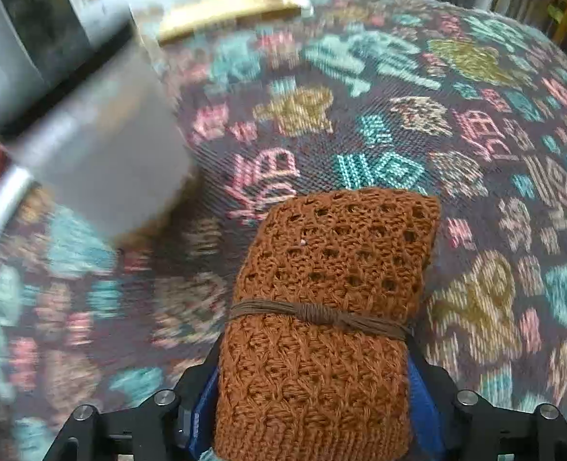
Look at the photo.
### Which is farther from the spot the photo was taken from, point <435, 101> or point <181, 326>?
point <435, 101>

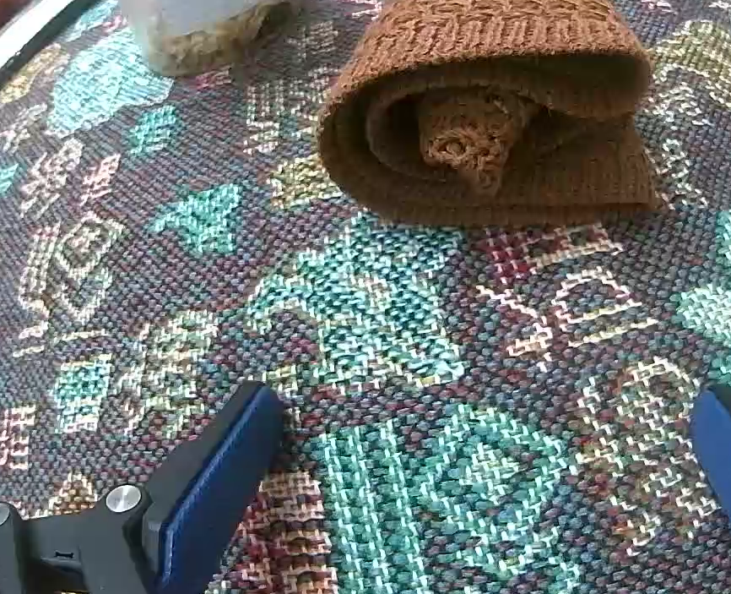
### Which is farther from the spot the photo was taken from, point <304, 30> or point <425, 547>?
point <304, 30>

